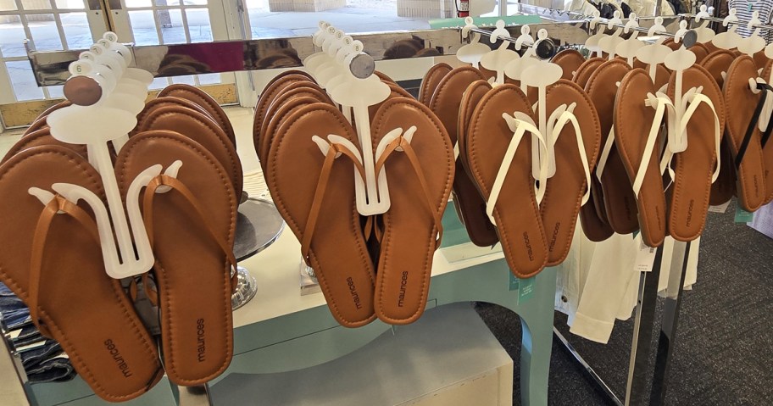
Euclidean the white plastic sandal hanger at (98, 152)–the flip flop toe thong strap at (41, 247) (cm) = 10.0
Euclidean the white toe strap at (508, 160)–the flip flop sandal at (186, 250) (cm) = 38.2
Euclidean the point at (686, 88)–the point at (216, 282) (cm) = 68.2
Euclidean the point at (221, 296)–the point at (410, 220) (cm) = 23.2
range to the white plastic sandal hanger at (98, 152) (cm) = 55.1
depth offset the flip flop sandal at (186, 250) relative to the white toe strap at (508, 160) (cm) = -9.4
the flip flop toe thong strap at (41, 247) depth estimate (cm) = 54.0
